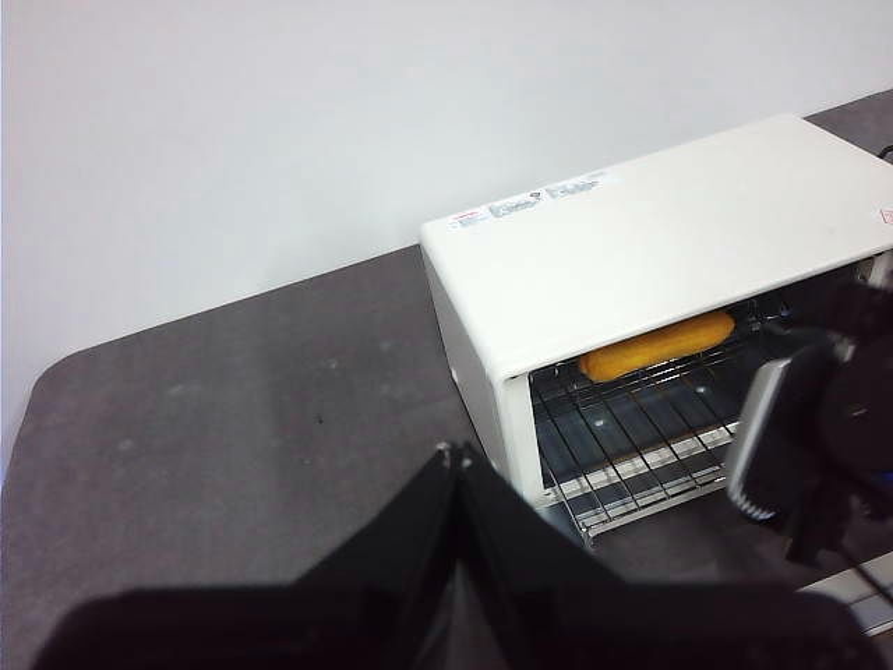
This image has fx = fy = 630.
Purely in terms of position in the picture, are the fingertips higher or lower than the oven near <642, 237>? Lower.
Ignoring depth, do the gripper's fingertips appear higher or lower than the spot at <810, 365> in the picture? Lower.
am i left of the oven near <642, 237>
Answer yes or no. Yes.
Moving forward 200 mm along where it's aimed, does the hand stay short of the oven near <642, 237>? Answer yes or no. Yes.
